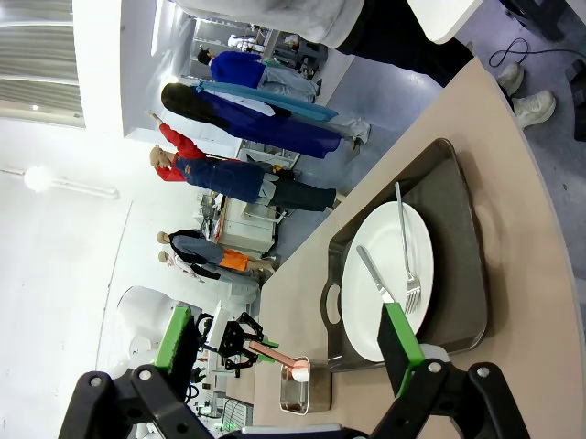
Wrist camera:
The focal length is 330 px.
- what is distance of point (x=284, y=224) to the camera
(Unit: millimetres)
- 4646 mm
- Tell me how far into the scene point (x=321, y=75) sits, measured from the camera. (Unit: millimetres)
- 3695 mm
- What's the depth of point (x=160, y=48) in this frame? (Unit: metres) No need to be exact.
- 3.71 m
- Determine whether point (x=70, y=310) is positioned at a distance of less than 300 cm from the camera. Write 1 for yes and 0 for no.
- 0
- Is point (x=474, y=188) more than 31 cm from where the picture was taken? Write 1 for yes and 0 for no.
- 1
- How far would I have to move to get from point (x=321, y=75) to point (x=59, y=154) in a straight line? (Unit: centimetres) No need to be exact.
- 448 cm
